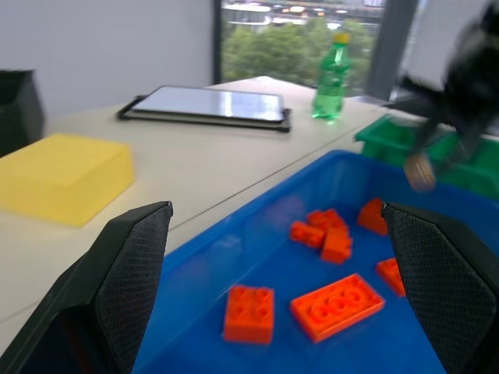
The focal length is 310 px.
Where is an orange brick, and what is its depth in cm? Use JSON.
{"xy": [248, 323], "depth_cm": 19.6}
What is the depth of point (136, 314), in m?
0.070
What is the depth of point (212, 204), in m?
0.343
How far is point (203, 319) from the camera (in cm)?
21.6
